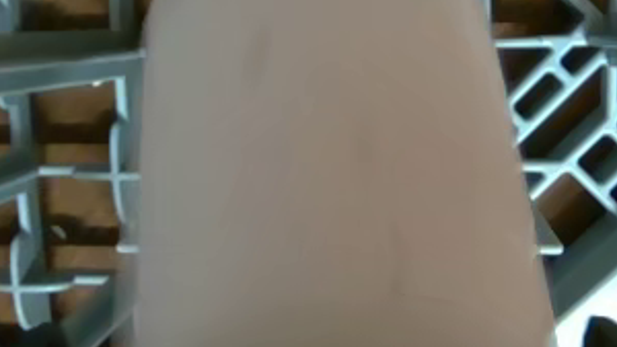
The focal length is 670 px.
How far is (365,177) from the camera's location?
0.277ft

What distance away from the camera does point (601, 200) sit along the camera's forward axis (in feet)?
0.65

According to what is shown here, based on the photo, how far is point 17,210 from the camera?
24.3 cm

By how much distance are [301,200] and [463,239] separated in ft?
0.07

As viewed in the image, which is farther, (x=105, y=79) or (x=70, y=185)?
(x=70, y=185)

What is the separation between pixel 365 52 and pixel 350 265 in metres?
0.03

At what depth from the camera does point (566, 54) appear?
0.19 m

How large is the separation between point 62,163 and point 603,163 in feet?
0.58

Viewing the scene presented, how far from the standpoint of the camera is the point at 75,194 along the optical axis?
0.24 meters

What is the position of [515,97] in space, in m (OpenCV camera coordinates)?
(0.063, -0.023, 0.198)

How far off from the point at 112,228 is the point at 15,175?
0.04 meters

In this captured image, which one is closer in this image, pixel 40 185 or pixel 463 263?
pixel 463 263

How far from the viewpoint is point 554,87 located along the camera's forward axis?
7.71 inches

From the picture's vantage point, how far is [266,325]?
7.8 centimetres

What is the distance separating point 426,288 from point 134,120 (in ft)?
0.51

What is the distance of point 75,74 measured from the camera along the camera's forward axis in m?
0.20

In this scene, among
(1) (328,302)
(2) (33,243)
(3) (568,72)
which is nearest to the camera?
(1) (328,302)

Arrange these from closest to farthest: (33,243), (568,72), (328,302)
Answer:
(328,302)
(568,72)
(33,243)

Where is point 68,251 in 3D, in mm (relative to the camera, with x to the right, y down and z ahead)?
(-85, 28, 243)

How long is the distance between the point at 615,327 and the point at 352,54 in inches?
2.07

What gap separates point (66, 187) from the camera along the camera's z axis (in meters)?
0.24

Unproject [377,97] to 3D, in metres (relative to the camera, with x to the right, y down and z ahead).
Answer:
(0.009, -0.010, 0.089)

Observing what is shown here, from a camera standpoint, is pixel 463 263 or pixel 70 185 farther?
pixel 70 185
